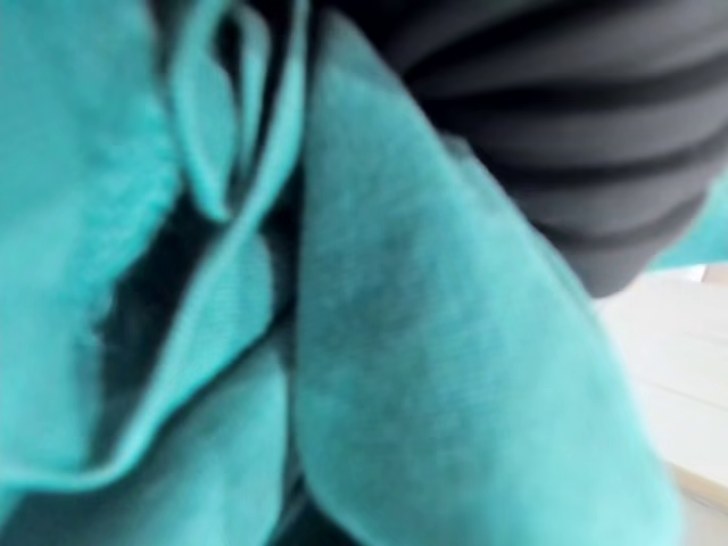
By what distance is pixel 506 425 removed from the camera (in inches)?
1.70

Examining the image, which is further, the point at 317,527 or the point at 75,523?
the point at 317,527

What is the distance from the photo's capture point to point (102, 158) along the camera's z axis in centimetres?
4.0

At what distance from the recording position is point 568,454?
0.148 ft

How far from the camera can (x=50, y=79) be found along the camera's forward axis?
0.036 meters

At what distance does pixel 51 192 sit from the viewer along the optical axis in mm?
36

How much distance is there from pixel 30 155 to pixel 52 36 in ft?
0.043

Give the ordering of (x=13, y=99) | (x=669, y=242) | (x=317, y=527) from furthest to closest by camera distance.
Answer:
(x=669, y=242) → (x=317, y=527) → (x=13, y=99)

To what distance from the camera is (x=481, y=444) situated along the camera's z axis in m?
0.044

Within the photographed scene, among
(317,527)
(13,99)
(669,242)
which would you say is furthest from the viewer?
(669,242)

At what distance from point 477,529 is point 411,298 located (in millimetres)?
35

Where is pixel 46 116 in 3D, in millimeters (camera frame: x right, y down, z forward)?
(-34, -17, 35)

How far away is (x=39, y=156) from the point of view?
0.115 feet

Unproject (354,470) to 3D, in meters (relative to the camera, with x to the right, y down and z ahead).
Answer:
(-0.003, 0.027, 0.049)

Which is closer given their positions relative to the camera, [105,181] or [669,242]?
[105,181]

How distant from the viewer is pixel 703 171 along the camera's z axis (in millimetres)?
61

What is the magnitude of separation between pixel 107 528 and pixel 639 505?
2.76 inches

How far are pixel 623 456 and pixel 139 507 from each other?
64mm

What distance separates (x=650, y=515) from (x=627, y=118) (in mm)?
57

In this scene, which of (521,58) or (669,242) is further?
(669,242)

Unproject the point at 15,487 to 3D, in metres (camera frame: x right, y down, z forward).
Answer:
(-0.042, 0.024, 0.040)

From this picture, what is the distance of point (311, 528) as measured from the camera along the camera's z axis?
0.207ft

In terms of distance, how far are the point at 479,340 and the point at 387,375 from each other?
13 mm
